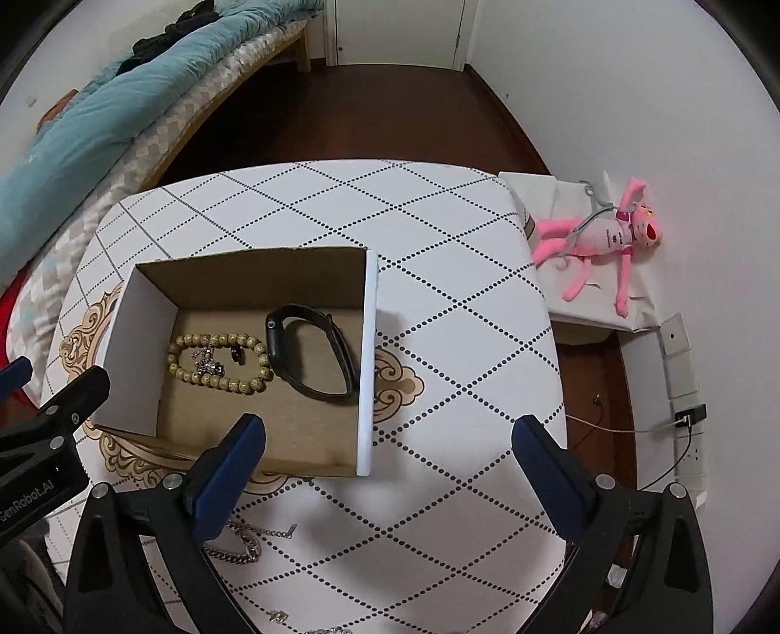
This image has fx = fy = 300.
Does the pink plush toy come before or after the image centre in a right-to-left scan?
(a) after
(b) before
b
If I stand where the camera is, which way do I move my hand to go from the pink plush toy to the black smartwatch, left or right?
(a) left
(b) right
a
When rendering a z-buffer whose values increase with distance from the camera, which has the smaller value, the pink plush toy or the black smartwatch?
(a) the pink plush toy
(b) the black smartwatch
b
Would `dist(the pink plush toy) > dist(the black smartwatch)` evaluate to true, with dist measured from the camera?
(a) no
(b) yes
b
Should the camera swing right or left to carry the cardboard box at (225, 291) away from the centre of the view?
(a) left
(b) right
b
